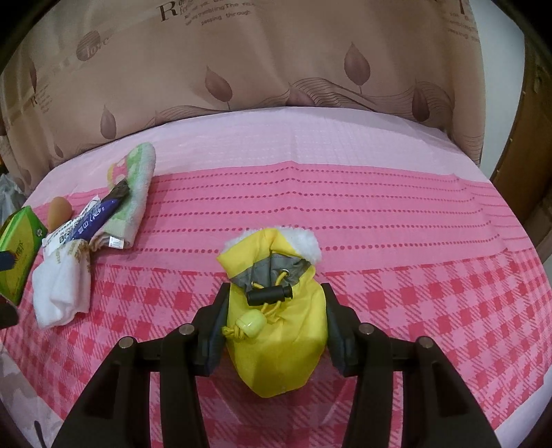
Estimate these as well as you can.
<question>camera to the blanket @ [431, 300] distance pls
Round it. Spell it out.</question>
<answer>Eleven centimetres</answer>
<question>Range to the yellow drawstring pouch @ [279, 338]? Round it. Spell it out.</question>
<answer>Eight centimetres</answer>
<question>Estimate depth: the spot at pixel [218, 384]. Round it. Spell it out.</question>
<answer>Nine centimetres</answer>
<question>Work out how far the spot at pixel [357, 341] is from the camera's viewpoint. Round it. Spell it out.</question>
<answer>Seven centimetres</answer>
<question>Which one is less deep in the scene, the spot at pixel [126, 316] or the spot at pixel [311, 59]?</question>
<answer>The spot at pixel [126, 316]</answer>
